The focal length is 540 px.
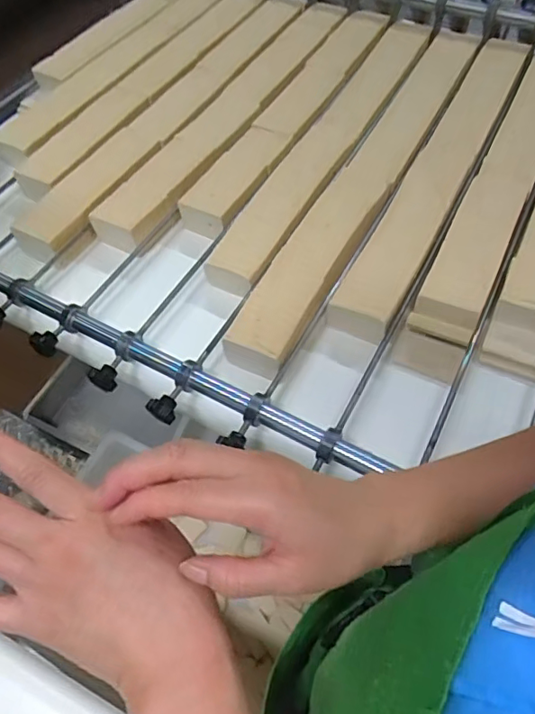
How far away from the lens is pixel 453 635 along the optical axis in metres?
0.234

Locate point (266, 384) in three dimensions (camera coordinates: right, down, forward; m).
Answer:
(-0.002, 0.035, 0.684)

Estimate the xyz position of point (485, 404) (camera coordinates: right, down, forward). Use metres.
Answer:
(0.257, 0.056, 0.640)

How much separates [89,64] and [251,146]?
43.1 cm

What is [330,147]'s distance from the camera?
0.852m

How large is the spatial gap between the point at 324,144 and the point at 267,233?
0.192 meters

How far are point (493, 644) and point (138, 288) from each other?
669mm

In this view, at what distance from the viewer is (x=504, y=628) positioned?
0.219 m

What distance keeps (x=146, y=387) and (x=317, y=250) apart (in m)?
0.296

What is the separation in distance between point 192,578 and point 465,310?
498 millimetres

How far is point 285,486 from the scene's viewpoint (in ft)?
0.867

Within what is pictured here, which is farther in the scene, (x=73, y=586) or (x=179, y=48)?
(x=179, y=48)

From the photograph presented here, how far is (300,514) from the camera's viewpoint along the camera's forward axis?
10.27 inches

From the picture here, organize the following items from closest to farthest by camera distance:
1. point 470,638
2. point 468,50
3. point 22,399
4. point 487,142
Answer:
point 470,638 < point 487,142 < point 468,50 < point 22,399

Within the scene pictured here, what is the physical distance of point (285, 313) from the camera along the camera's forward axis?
67.9cm

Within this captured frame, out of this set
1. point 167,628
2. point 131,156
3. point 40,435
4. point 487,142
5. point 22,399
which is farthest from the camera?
point 22,399

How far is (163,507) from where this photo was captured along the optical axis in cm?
25.8

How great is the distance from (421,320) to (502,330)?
0.112m

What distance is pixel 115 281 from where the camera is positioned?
77.9cm

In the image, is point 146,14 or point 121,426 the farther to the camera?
point 121,426

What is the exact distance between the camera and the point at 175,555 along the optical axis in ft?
0.894

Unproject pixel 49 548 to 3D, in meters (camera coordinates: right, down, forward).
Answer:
(-0.105, 0.092, 0.261)

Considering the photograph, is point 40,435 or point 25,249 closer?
point 25,249
